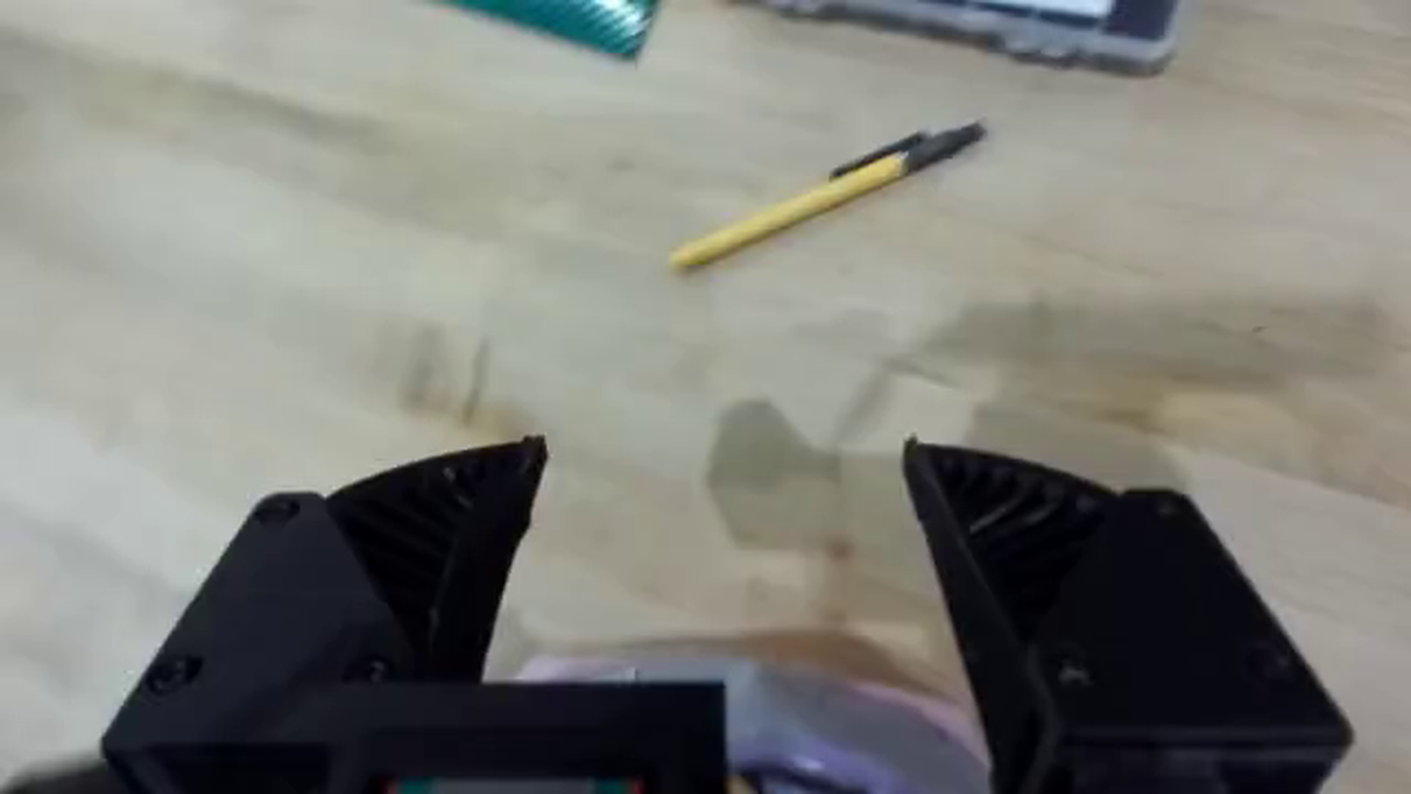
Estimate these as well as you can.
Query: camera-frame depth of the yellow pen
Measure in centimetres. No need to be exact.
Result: 35 cm.
